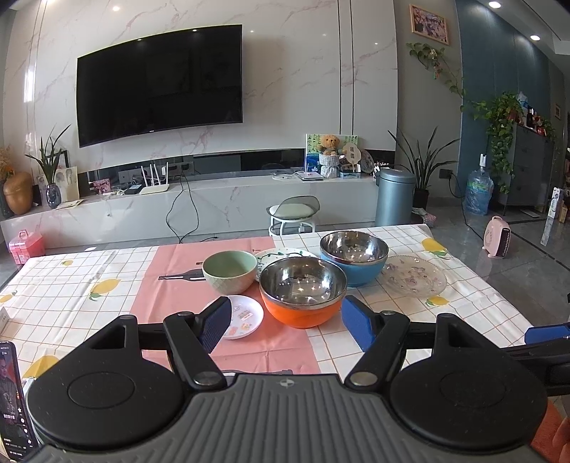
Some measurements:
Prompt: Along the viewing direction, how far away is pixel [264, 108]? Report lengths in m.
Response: 1.58m

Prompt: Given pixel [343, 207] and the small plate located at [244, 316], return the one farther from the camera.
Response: Pixel [343, 207]

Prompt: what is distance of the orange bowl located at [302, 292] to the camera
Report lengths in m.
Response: 0.39m

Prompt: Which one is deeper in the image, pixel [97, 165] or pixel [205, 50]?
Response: Pixel [97, 165]

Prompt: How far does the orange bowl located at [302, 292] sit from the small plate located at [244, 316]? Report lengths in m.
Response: 0.10m

